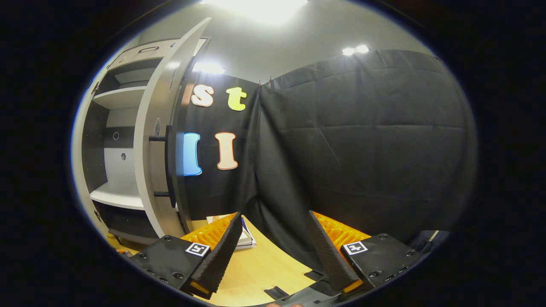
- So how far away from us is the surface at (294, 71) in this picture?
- That's 0.896 m.
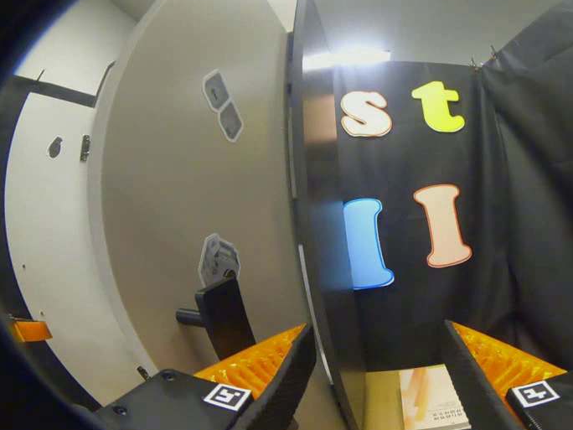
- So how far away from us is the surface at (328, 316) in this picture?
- That's 0.317 m.
